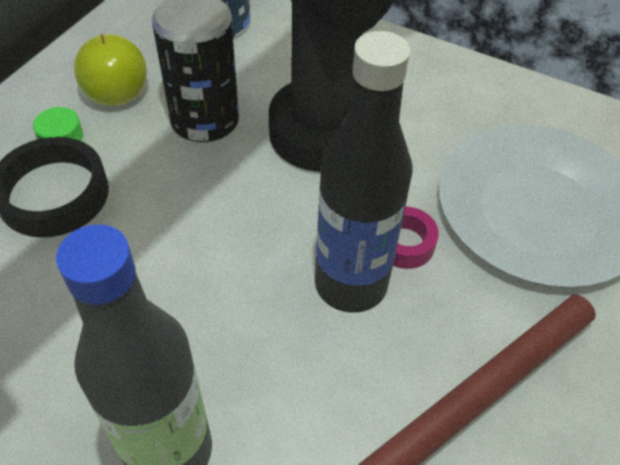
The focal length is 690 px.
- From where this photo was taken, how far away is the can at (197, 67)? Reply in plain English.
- I'd say 574 mm.
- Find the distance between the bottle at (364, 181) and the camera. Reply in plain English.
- Roughly 425 mm from the viewpoint.
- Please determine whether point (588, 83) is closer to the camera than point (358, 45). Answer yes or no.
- No
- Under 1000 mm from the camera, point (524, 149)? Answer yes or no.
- Yes
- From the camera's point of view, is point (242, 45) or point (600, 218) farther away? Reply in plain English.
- Point (242, 45) lies farther out.
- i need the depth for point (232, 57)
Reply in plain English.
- Approximately 595 mm.
